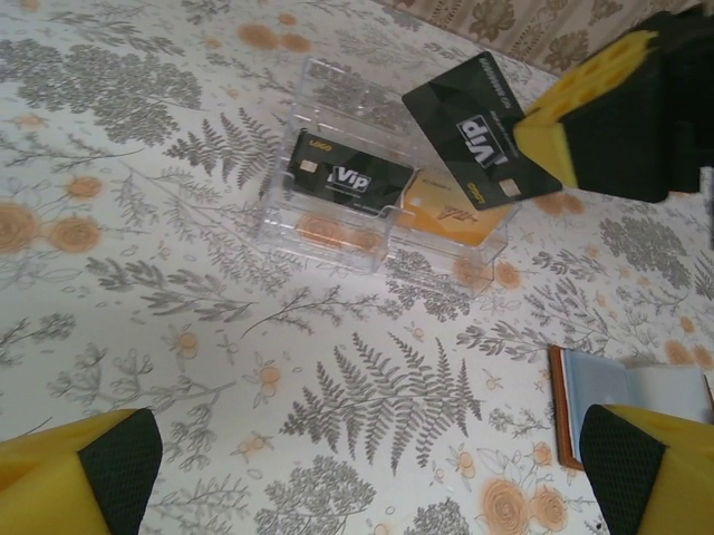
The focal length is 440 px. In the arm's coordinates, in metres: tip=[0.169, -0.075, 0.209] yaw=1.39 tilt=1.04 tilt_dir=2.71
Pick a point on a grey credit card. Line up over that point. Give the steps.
Grey credit card: at (466, 112)
Where the gripper would land: (235, 489)
Gap right in the picture ~ 0.068 m
Gap up in the picture ~ 0.161 m
Picture right, in the arm's axes = (cos(yaw), sin(yaw)) = (cos(1.39), sin(1.39)) = (0.180, 0.984)
Picture up, in the arm's axes = (-sin(yaw), cos(yaw)) = (-0.984, 0.180)
Move = gap right * picture right + gap up * picture up = 0.068 * (0.180, 0.984) + 0.161 * (-0.984, 0.180) = (-0.146, 0.096) m
Target = tip + move = (0.169, -0.075) + (-0.146, 0.096) = (0.023, 0.021) m
Distance to move = sqrt((-0.146)**2 + 0.096**2) = 0.175 m
Lined up already (within 0.02 m)? 0.175 >= 0.02, so no
